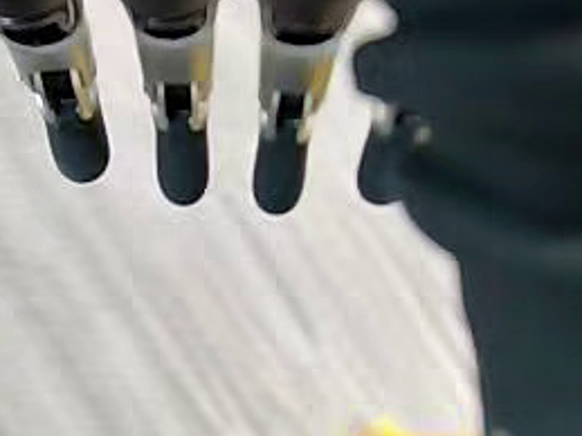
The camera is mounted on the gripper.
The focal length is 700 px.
Q: Which has more distance from the camera: the surface at column 59, row 32 or the surface at column 567, row 216?
A: The surface at column 59, row 32
Q: Is the surface at column 535, row 106 farther from the camera than the surface at column 344, row 12, or is it the other way around?
A: The surface at column 344, row 12
Q: If you measured straight from the surface at column 403, row 187 to the surface at column 567, row 216 with a ruler, what would you get, in centimeters?
A: 1.9cm
Q: Estimate the distance that separates the surface at column 535, row 106 and the surface at column 495, row 320. Report lengths in centimeters.
A: 2.8cm
Q: Need depth of the surface at column 495, row 320 from the camera. Report lengths in centimeters.
A: 7.7cm
Q: distance from camera to the surface at column 403, row 187, in centimeters?
A: 7.8cm
Q: How far do you reckon the surface at column 344, row 12 is from the surface at column 59, row 32, in centimeters?
A: 5.5cm
